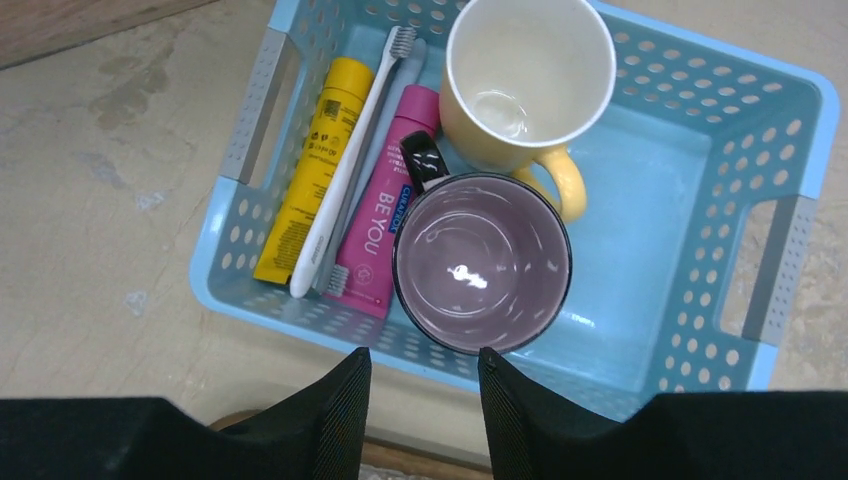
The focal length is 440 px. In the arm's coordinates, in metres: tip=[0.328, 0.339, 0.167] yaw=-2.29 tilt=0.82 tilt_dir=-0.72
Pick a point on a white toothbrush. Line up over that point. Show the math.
White toothbrush: at (401, 35)
Where the gripper would land: (425, 331)
Error right in the picture ≈ -0.014 m
Error up in the picture ≈ 0.177 m
Picture right, in the arm's axes = (cos(yaw), sin(yaw)) = (cos(-2.29), sin(-2.29)) = (-0.659, -0.752)
Picture up, in the arm's axes = (-sin(yaw), cos(yaw)) = (0.752, -0.659)
Move = error right × picture right + error up × picture up = -0.014 × (-0.659, -0.752) + 0.177 × (0.752, -0.659) = (0.142, -0.106) m
New position = tip + move = (0.328, 0.339) + (0.142, -0.106) = (0.470, 0.233) m
Length of the move = √(0.142² + (-0.106)²) = 0.177 m
Lined up before the move (within 0.02 m)? 0.177 ≥ 0.02, so no
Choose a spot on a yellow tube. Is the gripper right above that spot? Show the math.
Yellow tube: at (345, 85)
Where the gripper would land: (425, 331)
Error right in the picture ≈ -0.048 m
Error up in the picture ≈ 0.146 m
Picture right, in the arm's axes = (cos(yaw), sin(yaw)) = (cos(-2.29), sin(-2.29)) = (-0.659, -0.752)
Picture up, in the arm's axes = (-sin(yaw), cos(yaw)) = (0.752, -0.659)
Move = error right × picture right + error up × picture up = -0.048 × (-0.659, -0.752) + 0.146 × (0.752, -0.659) = (0.141, -0.060) m
New position = tip + move = (0.328, 0.339) + (0.141, -0.060) = (0.469, 0.279) m
Length of the move = √(0.141² + (-0.060)²) = 0.153 m
Lined up (within 0.02 m)? 0.153 ≥ 0.02, so no
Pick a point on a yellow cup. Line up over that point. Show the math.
Yellow cup: at (528, 77)
Where the gripper would land: (425, 331)
Error right in the picture ≈ 0.061 m
Error up in the picture ≈ 0.140 m
Picture right, in the arm's axes = (cos(yaw), sin(yaw)) = (cos(-2.29), sin(-2.29)) = (-0.659, -0.752)
Picture up, in the arm's axes = (-sin(yaw), cos(yaw)) = (0.752, -0.659)
Move = error right × picture right + error up × picture up = 0.061 × (-0.659, -0.752) + 0.140 × (0.752, -0.659) = (0.065, -0.138) m
New position = tip + move = (0.328, 0.339) + (0.065, -0.138) = (0.393, 0.201) m
Length of the move = √(0.065² + (-0.138)²) = 0.153 m
Lined up before the move (within 0.02 m)? 0.153 ≥ 0.02, so no
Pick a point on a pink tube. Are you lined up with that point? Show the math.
Pink tube: at (363, 257)
Where the gripper would land: (425, 331)
Error right in the picture ≈ -0.040 m
Error up in the picture ≈ 0.039 m
Picture right, in the arm's axes = (cos(yaw), sin(yaw)) = (cos(-2.29), sin(-2.29)) = (-0.659, -0.752)
Picture up, in the arm's axes = (-sin(yaw), cos(yaw)) = (0.752, -0.659)
Move = error right × picture right + error up × picture up = -0.040 × (-0.659, -0.752) + 0.039 × (0.752, -0.659) = (0.056, 0.004) m
New position = tip + move = (0.328, 0.339) + (0.056, 0.004) = (0.384, 0.343) m
Length of the move = √(0.056² + 0.004²) = 0.056 m
Lined up (within 0.02 m)? 0.056 ≥ 0.02, so no
